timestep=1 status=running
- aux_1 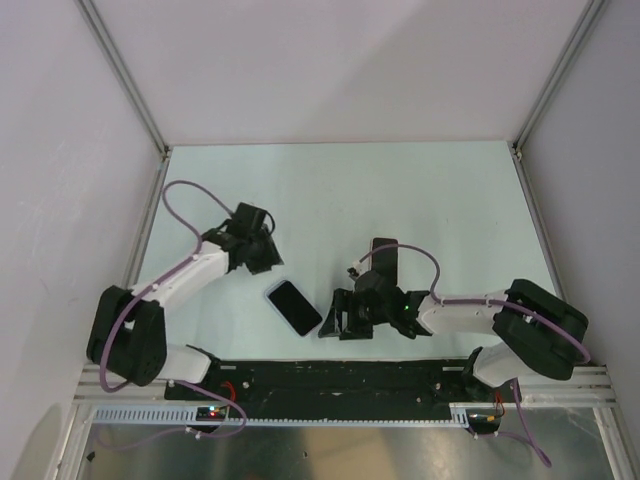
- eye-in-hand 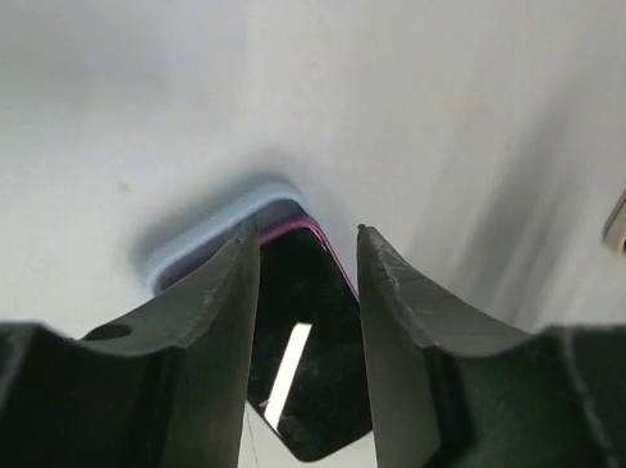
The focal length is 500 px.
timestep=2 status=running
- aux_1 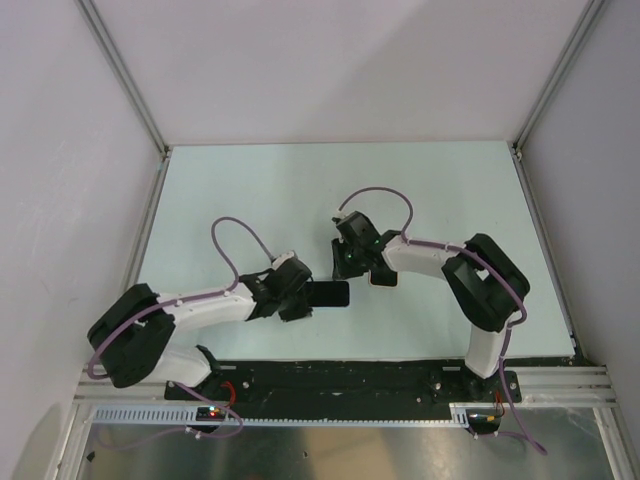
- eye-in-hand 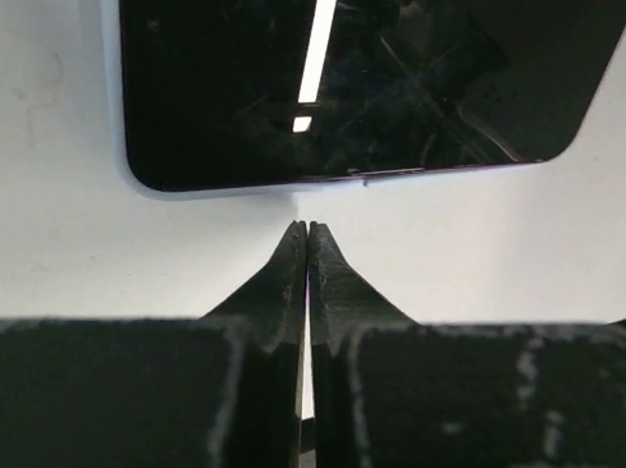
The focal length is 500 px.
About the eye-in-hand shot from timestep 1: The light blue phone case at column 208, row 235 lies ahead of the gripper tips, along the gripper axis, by 32 mm.
